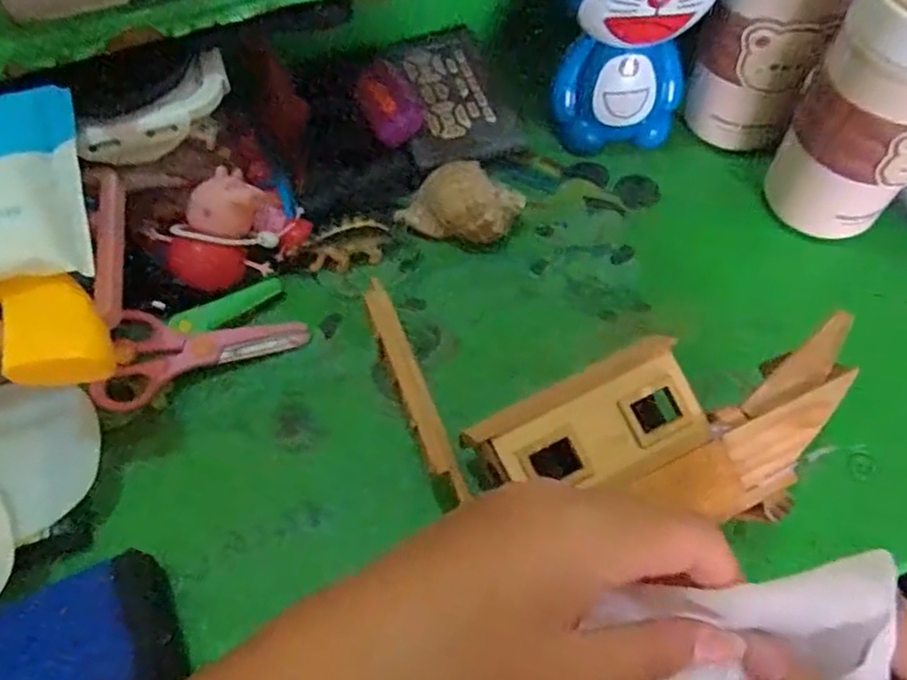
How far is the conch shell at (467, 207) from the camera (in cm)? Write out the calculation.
Opposite edges: (426, 178), (505, 236)
True size parallel to the image plane: about 6.5 cm
Size in pixels = sqrt((505 - 426)^2 + (236 - 178)^2) = 98 px
Focal length: about 700 px
Depth = focal length * true size / size in pixels = 700 * 6.5 / 98 = 46.4 cm
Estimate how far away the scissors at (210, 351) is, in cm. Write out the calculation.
Opposite edges: (95, 406), (306, 324)
True size parallel to the image plane: about 13.5 cm
Size in pixels = sqrt((306 - 95)^2 + (406 - 324)^2) = 226 px
Depth = focal length * true size / size in pixels = 700 * 13.5 / 226 = 41.8 cm
